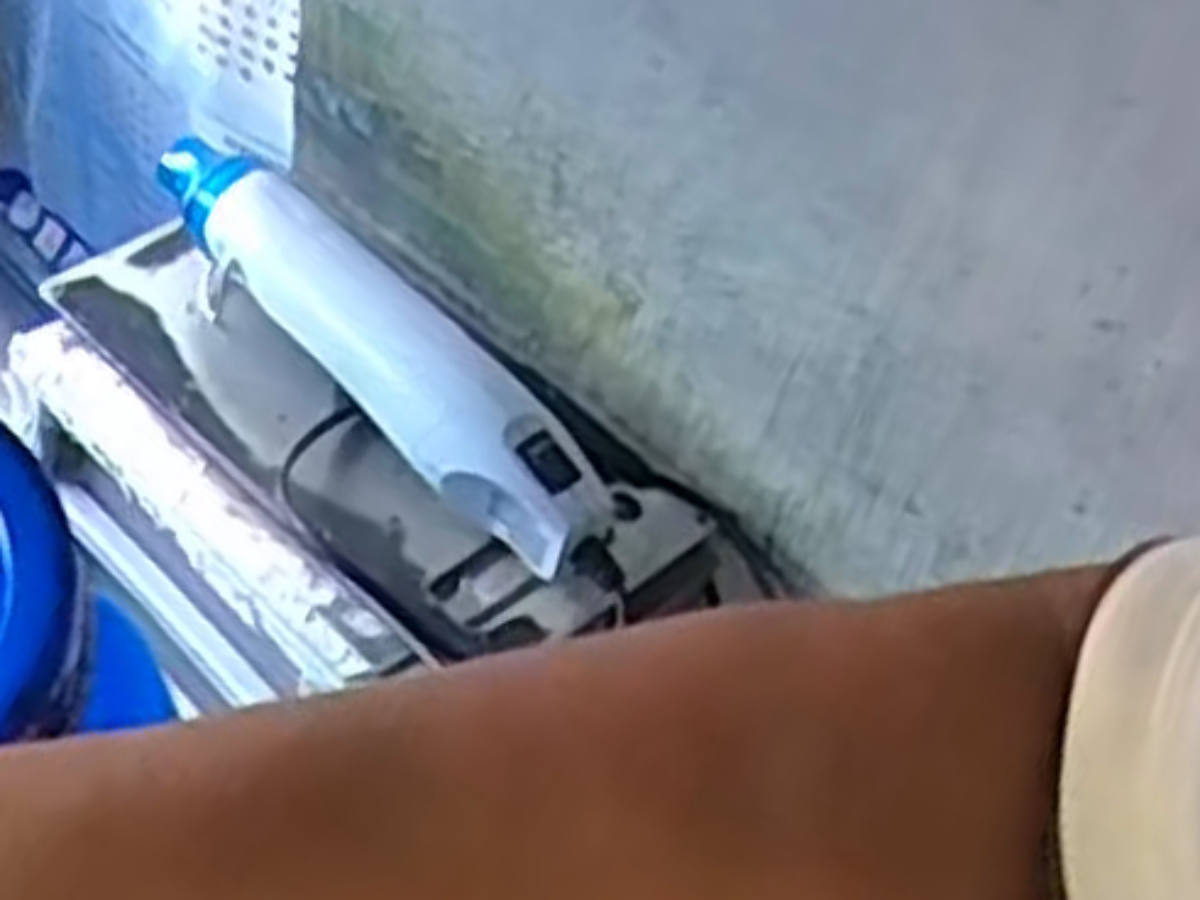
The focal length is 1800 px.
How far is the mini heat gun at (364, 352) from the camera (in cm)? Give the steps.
Edge pixels: (155, 169), (600, 540)
Physical size: about 21.1 cm
Size in pixels = sqrt((600 - 155)^2 + (540 - 169)^2) = 579 px
Distance from the camera = focal length * physical size / size in pixels = 1800 * 21.1 / 579 = 65.6 cm
